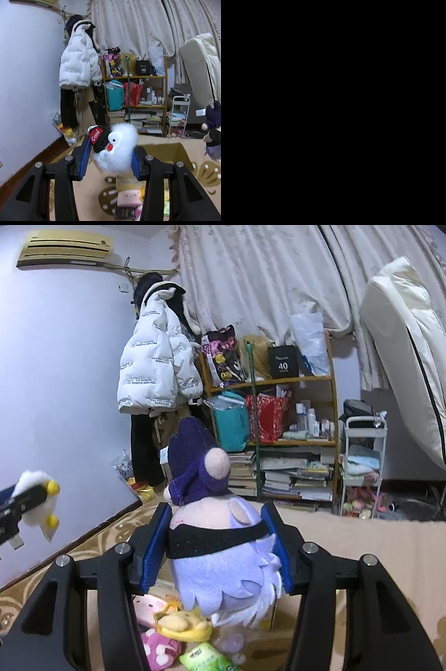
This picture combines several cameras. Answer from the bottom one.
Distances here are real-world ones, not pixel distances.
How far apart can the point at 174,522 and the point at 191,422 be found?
0.177ft

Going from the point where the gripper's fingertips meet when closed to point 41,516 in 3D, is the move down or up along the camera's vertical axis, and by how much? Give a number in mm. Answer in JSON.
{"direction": "down", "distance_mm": 42}

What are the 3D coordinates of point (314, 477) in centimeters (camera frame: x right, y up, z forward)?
(49.6, -15.5, 105.6)

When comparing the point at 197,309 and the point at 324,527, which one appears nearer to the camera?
the point at 324,527

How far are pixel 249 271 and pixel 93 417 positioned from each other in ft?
4.336

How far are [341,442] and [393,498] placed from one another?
0.569 metres

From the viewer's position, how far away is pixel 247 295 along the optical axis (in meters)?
1.042

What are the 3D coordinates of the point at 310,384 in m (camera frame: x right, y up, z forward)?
(0.520, 0.379, 1.145)

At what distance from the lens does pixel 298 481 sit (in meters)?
1.118

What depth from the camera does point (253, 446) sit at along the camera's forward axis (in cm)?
115.8

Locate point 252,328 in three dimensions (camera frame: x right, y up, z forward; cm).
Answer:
(18.3, 71.4, 111.0)

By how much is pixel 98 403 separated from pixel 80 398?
0.127 meters

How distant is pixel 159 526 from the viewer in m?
0.091

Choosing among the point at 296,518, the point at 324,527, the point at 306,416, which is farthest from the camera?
the point at 306,416

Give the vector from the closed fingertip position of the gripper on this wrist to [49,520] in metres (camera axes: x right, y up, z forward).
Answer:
(-0.209, -0.048, 0.055)

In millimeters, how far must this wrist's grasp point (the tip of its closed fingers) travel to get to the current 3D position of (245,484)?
1108

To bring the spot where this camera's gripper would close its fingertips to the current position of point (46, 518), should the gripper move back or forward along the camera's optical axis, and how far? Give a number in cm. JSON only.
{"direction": "forward", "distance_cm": 5.3}

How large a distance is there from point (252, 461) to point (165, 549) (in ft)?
3.577

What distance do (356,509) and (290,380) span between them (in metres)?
0.722

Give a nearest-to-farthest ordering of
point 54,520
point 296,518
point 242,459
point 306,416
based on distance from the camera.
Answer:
point 54,520 → point 296,518 → point 306,416 → point 242,459

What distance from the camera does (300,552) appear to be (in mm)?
72

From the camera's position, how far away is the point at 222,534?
8.4 cm

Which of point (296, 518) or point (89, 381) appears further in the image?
point (89, 381)

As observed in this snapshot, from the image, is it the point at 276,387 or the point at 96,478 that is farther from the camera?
the point at 96,478

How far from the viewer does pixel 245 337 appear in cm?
103.6

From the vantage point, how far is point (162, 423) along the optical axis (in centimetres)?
115.5

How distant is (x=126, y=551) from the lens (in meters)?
0.069
